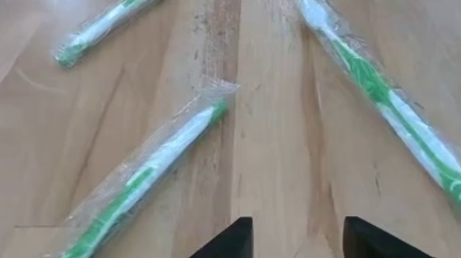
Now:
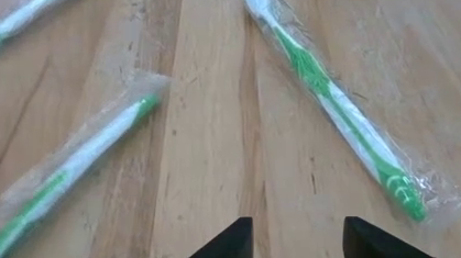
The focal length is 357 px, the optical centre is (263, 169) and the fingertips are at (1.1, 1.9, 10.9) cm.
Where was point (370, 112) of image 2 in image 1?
[430, 120]
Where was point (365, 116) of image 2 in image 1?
[426, 124]
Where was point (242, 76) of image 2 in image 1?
[303, 84]
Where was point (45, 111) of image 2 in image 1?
[124, 113]
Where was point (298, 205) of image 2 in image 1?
[365, 207]
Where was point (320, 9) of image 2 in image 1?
[373, 21]
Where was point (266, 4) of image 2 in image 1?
[324, 18]
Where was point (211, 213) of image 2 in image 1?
[283, 212]
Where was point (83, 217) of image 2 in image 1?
[165, 211]
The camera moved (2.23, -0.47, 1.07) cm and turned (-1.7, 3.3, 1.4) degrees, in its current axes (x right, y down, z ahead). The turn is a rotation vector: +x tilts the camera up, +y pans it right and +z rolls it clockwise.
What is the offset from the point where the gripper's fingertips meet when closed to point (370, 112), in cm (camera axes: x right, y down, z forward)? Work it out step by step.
In image 1: (430, 120)
Lens distortion: small
Corrected for the turn = (430, 120) rotated by (1.7, -3.3, -1.4) degrees = (405, 107)
Parallax in x = 405 - 370 = 35 px
Pixels from centre = 405 - 263 = 142 px
Depth = (focal length × move right - pixels from centre × move ahead) / parallax = (357 × 2.23 - 142 × 1.07) / 35 = (796.11 - 151.94) / 35 = 644.17 / 35 = 18.4 cm
Right of the camera = (x - centre x) × depth / focal length = (370 - 263) × 18.4 / 357 = 5.5 cm
Down from the camera = (y - centre y) × depth / focal length = (112 - 169) × 18.4 / 357 = -2.9 cm
Offset = (right, down, depth) - fingertips = (5.5, -2.9, 18.4) - (1.1, 1.9, 10.9) = (4.4, -4.8, 7.5) cm
Between the fingers? no
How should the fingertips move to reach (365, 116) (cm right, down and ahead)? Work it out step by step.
In image 1: (426, 124)
Lens distortion: small
Corrected for the turn = (426, 124) rotated by (1.7, -3.3, -1.4) degrees = (401, 111)
Parallax in x = 401 - 365 = 36 px
Pixels from centre = 401 - 263 = 138 px
Depth = (focal length × move right - pixels from centre × move ahead) / parallax = (357 × 2.23 - 138 × 1.07) / 36 = (796.11 - 147.66) / 36 = 648.45 / 36 = 18.0 cm
Right of the camera = (x - centre x) × depth / focal length = (365 - 263) × 18.0 / 357 = 5.1 cm
Down from the camera = (y - centre y) × depth / focal length = (116 - 169) × 18.0 / 357 = -2.7 cm
Offset = (right, down, depth) - fingertips = (5.1, -2.7, 18.0) - (1.1, 1.9, 10.9) = (4.0, -4.6, 7.1) cm
Between the fingers? no
